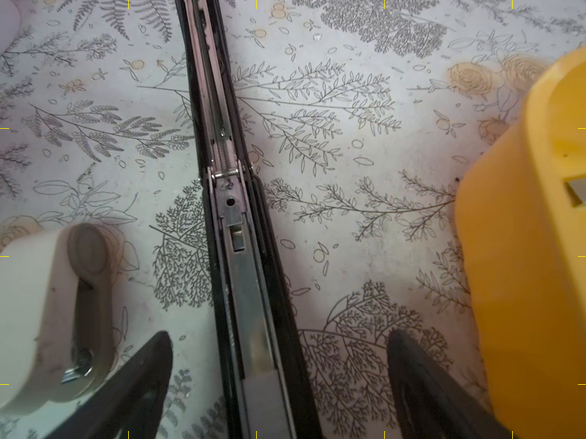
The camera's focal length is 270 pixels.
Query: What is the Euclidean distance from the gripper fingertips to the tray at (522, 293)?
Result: roughly 86 mm
